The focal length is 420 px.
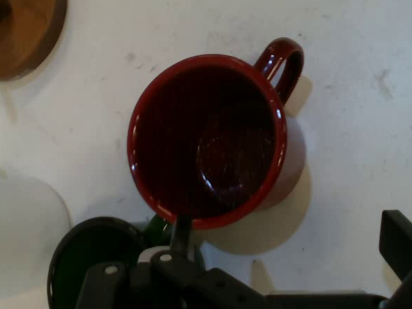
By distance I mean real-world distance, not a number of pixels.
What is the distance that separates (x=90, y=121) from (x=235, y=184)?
14.9cm

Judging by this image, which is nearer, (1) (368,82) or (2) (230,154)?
(1) (368,82)

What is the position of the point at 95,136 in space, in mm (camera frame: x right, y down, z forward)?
(-98, -16, 375)

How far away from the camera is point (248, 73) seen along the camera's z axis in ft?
0.750

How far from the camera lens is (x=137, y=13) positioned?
1.205 feet

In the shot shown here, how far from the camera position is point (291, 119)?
0.304 meters

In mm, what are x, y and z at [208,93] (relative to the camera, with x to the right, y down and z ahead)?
(1, -41, 285)

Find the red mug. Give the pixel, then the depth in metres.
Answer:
(208, 139), 0.328 metres

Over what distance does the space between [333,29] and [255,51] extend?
0.191 feet

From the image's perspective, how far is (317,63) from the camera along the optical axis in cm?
30.1

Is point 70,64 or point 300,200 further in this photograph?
point 70,64

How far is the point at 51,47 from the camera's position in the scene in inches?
15.79

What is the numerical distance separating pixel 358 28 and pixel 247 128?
10.2 centimetres

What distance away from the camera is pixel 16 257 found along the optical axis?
1.040 feet

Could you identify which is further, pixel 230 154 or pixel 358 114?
pixel 230 154

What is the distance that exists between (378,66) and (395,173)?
0.072 metres

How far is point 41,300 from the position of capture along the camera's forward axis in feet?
1.268

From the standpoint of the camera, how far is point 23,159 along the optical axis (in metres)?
0.408
